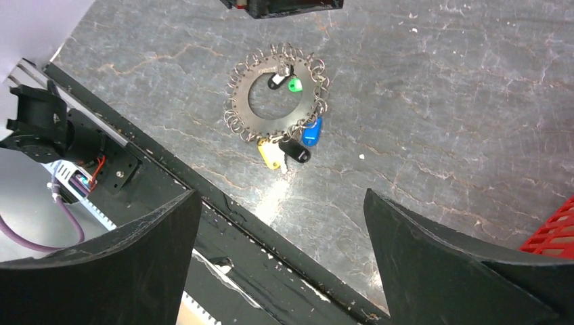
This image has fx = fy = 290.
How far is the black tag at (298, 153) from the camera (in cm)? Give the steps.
True size ≈ 4.5 cm
Edges: (283, 141), (308, 160)
Size in pixels = √((308 - 283)² + (160 - 141)²) = 31 px
Depth = focal length · true size / size in pixels = 290 · 4.5 / 31 = 42.1 cm
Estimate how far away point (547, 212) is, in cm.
33.0
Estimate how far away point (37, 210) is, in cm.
50.4
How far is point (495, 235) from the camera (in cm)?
33.7
